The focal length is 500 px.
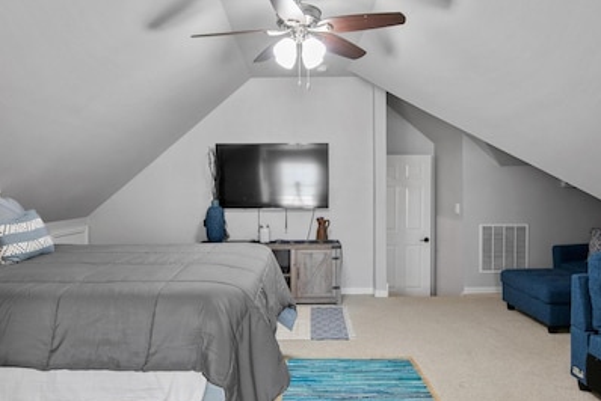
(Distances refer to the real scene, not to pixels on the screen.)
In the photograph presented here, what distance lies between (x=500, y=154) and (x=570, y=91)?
3096 mm

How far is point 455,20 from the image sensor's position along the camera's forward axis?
3.18m

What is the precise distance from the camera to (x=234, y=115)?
232 inches

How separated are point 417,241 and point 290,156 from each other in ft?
6.32

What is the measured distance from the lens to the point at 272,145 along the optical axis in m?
5.73

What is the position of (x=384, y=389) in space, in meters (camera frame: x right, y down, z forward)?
(0.53, 1.20, 3.20)

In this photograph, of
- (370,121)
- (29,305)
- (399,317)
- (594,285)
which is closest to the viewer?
(29,305)

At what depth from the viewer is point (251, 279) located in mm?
2529

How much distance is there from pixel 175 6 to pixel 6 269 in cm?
191

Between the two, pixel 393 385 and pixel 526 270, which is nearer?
pixel 393 385

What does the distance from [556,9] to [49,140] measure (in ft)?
11.2

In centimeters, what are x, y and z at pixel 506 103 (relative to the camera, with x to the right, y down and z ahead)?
(152, -72, 370)

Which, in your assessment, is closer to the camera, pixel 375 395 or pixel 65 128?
pixel 375 395

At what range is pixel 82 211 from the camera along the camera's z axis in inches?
226

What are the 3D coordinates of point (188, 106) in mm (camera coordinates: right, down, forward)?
(-1147, -963, 5139)

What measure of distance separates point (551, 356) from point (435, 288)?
97.6 inches

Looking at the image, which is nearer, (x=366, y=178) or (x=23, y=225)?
(x=23, y=225)

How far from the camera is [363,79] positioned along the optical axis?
19.1ft

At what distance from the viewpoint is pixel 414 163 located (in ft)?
20.3

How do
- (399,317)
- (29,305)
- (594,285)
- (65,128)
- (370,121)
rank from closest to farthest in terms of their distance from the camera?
1. (29,305)
2. (594,285)
3. (65,128)
4. (399,317)
5. (370,121)

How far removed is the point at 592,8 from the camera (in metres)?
2.26

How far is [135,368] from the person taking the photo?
2064 millimetres

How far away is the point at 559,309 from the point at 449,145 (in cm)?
245
